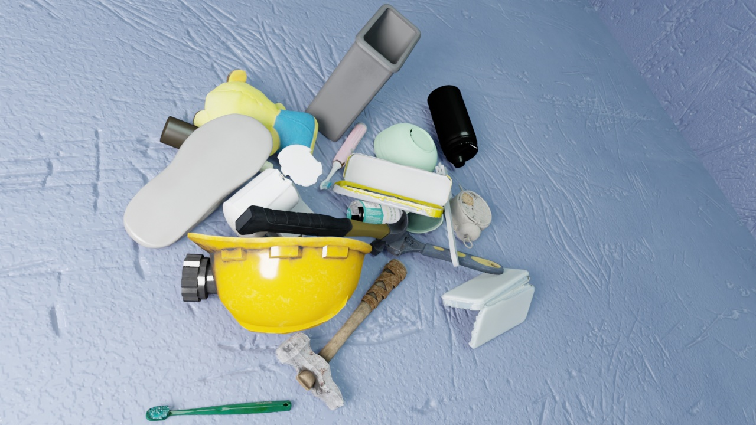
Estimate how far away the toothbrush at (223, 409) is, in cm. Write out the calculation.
Opposite edges: (146, 414), (291, 407)
Actual span across the view ≈ 18.8 cm
Apparent span = √((291 − 146)² + (414 − 407)²) = 145 px
Focal length ≈ 540 px
Depth = focal length × actual span / apparent span = 540 × 18.8 / 145 = 70.0 cm
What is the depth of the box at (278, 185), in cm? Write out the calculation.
Opposite edges: (231, 229), (313, 155)
Actual span across the view ≈ 17.0 cm
Apparent span = √((313 − 231)² + (229 − 155)²) = 110 px
Depth = focal length × actual span / apparent span = 540 × 17.0 / 110 = 83.5 cm
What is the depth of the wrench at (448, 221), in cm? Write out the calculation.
Opposite edges: (439, 162), (457, 266)
Actual span across the view ≈ 21.4 cm
Apparent span = √((457 − 439)² + (266 − 162)²) = 106 px
Depth = focal length × actual span / apparent span = 540 × 21.4 / 106 = 109.0 cm
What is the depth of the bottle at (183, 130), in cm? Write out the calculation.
Opposite edges: (163, 127), (271, 167)
Actual span across the view ≈ 19.2 cm
Apparent span = √((271 − 163)² + (167 − 127)²) = 115 px
Depth = focal length × actual span / apparent span = 540 × 19.2 / 115 = 90.2 cm
